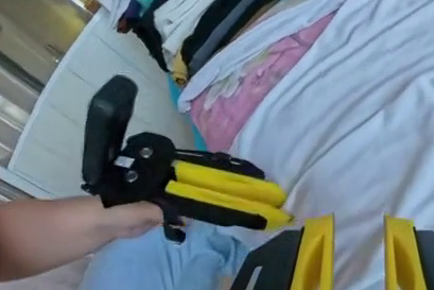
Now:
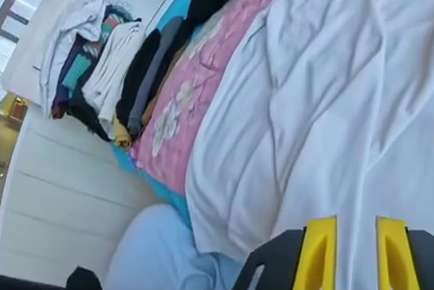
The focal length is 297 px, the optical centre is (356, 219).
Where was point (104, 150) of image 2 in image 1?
[161, 78]
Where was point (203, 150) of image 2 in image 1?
[257, 128]
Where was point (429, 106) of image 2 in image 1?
out of view
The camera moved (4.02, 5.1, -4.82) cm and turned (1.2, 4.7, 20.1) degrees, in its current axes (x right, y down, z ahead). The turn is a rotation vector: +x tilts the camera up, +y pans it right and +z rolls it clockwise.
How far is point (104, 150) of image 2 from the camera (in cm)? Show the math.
In image 1: (161, 78)
Lens distortion: too large to triangulate
Depth by eye ≈ 103.6 cm
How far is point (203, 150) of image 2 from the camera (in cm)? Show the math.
In image 1: (257, 128)
Lens distortion: too large to triangulate
Depth by eye ≈ 43.0 cm
